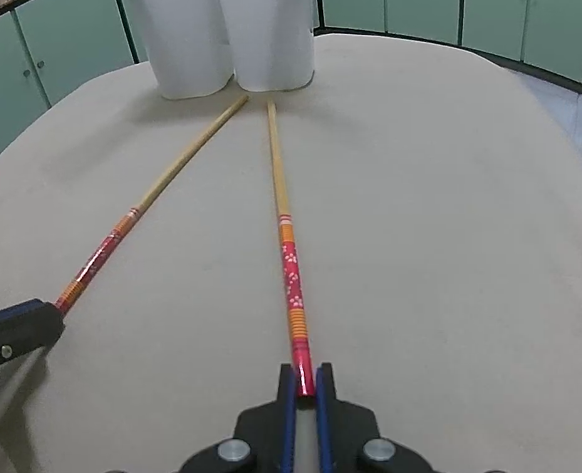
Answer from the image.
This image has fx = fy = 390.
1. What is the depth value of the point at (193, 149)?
24.9 cm
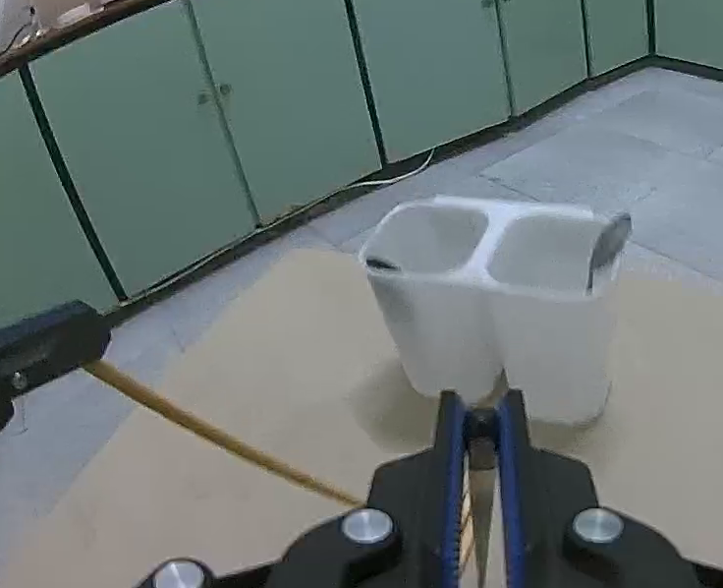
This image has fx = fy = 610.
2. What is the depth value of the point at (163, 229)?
156.5 cm
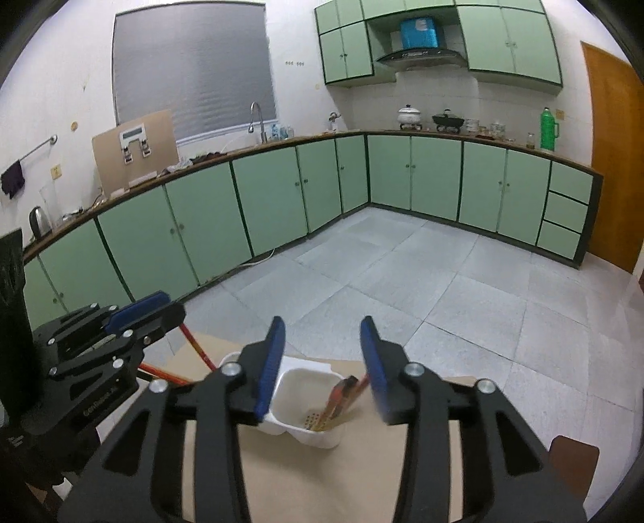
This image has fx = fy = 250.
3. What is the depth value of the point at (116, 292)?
103.9 cm
